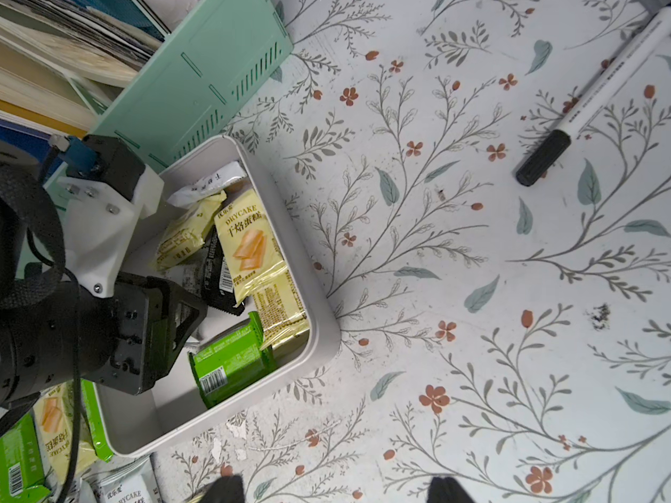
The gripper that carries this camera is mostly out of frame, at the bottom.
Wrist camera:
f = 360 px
### Give me the fingertip distance to the green packet at (18, 473). Report lengths in inches.
approx 16.4 inches

### Tool tip moves 4 inches along its heading. Still short of the yellow packet at (253, 256) afterwards? Answer yes or no.
yes

### In the left-right direction, how far is the yellow packet at (253, 256) from the fingers in inches?
Just about 2.6 inches left.

